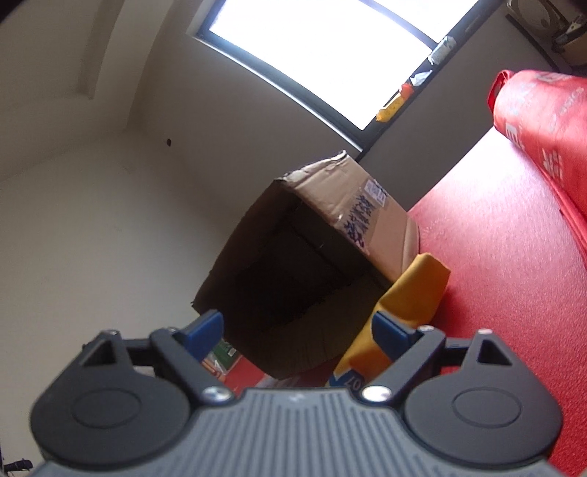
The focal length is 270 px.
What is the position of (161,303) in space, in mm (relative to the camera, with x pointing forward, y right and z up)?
(1197, -657, -263)

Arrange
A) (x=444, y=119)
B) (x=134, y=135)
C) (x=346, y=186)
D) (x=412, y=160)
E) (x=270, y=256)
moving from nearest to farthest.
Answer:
(x=346, y=186), (x=270, y=256), (x=444, y=119), (x=412, y=160), (x=134, y=135)

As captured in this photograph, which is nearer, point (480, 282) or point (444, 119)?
point (480, 282)

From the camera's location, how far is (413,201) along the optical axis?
1.305 meters

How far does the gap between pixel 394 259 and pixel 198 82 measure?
1.792m

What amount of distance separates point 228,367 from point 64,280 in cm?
90.1

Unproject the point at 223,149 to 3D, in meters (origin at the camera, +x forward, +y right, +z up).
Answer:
(1.654, -0.469, 0.662)

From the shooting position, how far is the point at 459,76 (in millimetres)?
914

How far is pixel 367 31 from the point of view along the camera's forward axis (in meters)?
1.071

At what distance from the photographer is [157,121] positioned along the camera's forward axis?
1.730 m

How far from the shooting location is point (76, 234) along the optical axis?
3.585 ft

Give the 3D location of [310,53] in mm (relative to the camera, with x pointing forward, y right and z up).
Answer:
(1251, 87, 1123)

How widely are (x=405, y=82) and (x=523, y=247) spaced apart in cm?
128.1

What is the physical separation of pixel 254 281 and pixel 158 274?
3.184ft

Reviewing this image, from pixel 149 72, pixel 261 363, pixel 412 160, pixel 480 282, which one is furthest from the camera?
pixel 149 72

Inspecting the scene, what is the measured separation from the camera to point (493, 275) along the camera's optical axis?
0.194 m

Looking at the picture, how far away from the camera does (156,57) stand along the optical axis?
4.528 ft

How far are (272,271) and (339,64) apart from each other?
4.268 feet

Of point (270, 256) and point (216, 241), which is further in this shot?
point (216, 241)

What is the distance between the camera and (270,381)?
0.511 meters

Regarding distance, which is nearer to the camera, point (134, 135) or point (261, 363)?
point (261, 363)

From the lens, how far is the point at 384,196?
0.433m

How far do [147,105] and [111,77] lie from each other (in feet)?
1.619
